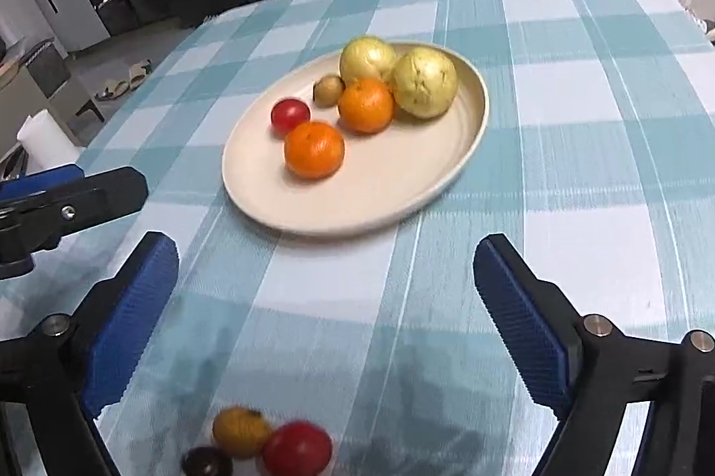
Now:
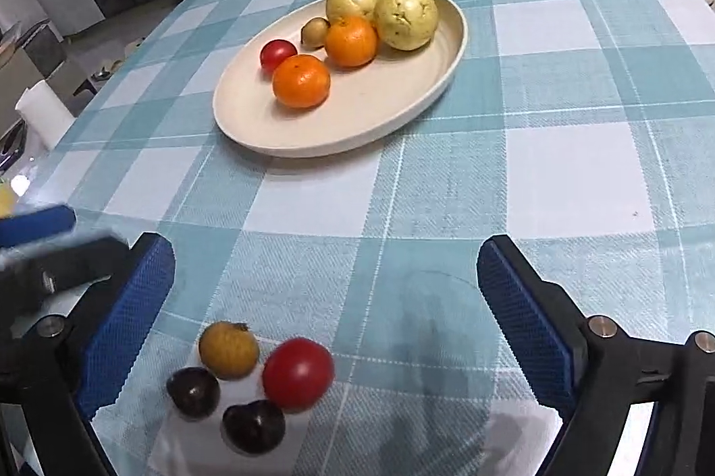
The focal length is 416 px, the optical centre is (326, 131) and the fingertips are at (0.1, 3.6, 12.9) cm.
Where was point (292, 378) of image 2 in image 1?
[295, 455]
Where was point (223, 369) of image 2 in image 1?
[236, 450]
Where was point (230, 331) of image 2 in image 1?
[244, 417]
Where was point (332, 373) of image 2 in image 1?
[332, 453]
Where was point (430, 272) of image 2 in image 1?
[443, 359]
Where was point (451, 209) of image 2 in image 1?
[466, 296]
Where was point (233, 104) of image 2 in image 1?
[242, 169]
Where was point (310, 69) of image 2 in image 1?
[324, 138]
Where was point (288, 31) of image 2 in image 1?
[300, 85]
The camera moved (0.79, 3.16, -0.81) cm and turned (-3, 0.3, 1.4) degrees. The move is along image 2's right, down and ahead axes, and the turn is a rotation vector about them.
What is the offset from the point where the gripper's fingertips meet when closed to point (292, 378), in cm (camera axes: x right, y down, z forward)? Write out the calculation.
Same point in image 1: (295, 455)
Lens distortion: too large to triangulate
Estimated depth ≈ 13.7 cm
Right of the camera ≈ -1.3 cm
Down from the camera ≈ 9.3 cm
Offset = (right, down, depth) − fingertips = (-1.3, 9.3, 13.7) − (0.1, 3.6, 12.9) = (-1.4, 5.7, 0.8) cm
Between the fingers? no
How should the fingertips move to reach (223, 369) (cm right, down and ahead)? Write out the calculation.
Same point in image 1: (236, 450)
Lens distortion: too large to triangulate
Estimated depth ≈ 15.4 cm
Right of the camera ≈ -4.5 cm
Down from the camera ≈ 10.3 cm
Offset = (right, down, depth) − fingertips = (-4.5, 10.3, 15.4) − (0.1, 3.6, 12.9) = (-4.6, 6.7, 2.5) cm
Between the fingers? no
